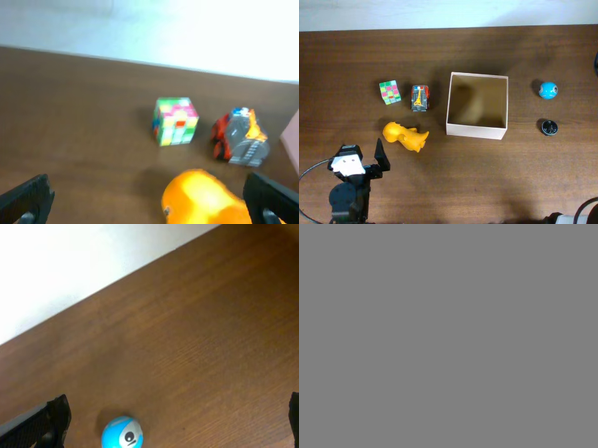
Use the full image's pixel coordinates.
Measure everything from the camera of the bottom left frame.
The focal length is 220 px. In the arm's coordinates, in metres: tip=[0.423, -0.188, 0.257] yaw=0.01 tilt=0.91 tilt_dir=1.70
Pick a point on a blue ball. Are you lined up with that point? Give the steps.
Blue ball: at (122, 433)
Going straight down, the gripper lands at: (200, 428)
Error right in the image ≈ -0.103 m
Error up in the image ≈ -0.009 m
Image right, in the arm's axes = (cos(yaw), sin(yaw)) = (cos(0.01), sin(0.01)) = (1.000, 0.010)
Image up, in the arm's axes = (-sin(yaw), cos(yaw)) = (-0.010, 1.000)
Move = error right · image right + error up · image up = -0.103 · (1.000, 0.010) + (-0.009) · (-0.010, 1.000) = (-0.103, -0.010) m
New position = tip + move = (0.423, -0.188) + (-0.103, -0.010) = (0.320, -0.198) m
Length of the move = √((-0.103)² + (-0.010)²) = 0.103 m
Lined up (within 0.02 m)? 0.103 ≥ 0.02, so no
